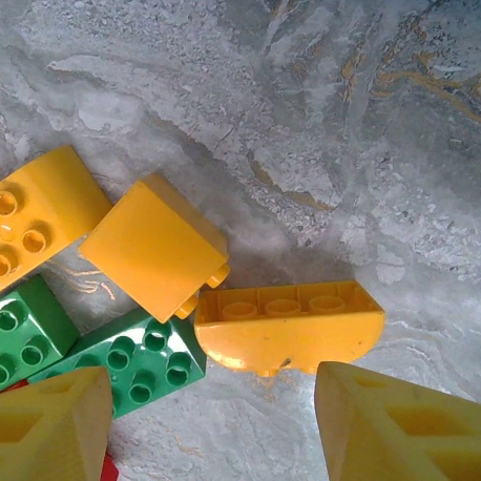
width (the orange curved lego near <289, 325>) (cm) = 3.1
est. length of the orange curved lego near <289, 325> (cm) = 6.3
